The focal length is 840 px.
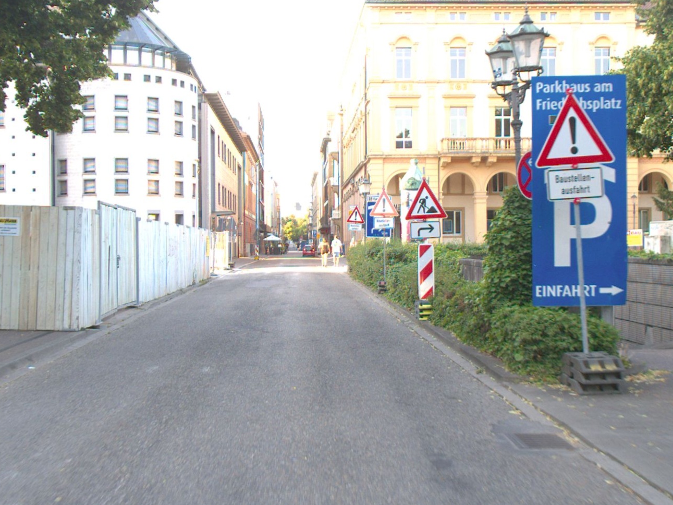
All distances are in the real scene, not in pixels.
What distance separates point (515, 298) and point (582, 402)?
2909mm

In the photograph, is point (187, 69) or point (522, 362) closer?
point (522, 362)

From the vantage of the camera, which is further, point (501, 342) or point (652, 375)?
point (501, 342)

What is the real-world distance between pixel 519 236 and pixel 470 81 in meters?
50.7

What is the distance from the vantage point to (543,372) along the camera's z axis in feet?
30.7

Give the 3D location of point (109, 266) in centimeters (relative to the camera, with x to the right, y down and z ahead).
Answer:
(-452, 27, 1663)

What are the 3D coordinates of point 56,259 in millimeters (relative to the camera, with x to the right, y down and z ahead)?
(-4750, 110, 14101)

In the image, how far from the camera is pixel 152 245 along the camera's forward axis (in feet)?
71.2

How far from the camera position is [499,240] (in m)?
11.3

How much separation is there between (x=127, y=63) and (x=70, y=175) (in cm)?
752

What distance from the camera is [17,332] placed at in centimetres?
1349

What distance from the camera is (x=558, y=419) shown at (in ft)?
24.6

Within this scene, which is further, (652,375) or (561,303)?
(561,303)

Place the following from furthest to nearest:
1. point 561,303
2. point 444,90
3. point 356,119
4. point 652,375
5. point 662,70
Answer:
point 356,119
point 444,90
point 662,70
point 561,303
point 652,375

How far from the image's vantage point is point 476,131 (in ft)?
197

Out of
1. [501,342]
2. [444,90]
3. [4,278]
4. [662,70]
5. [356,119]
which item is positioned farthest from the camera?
[356,119]

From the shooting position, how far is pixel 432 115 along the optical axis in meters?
59.7

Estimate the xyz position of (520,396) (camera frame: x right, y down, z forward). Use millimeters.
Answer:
(1860, 1383, 8589)

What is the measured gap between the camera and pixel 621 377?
8.54 metres

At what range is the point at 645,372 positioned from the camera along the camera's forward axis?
9338 millimetres

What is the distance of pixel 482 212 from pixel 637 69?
37.6 m

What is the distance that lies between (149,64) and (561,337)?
4746cm

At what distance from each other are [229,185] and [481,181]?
25.7m
